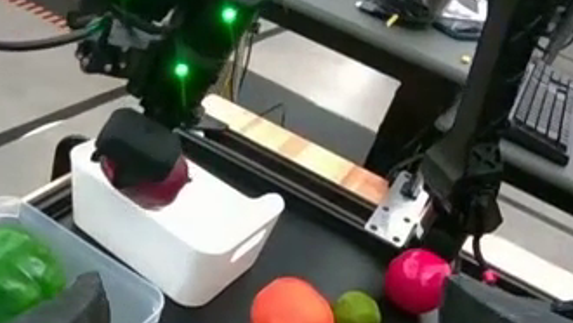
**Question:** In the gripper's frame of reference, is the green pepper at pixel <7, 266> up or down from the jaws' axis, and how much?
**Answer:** It's 5.6 inches down.

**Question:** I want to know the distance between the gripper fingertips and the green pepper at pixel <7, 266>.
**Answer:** About 14.9 inches straight-line.

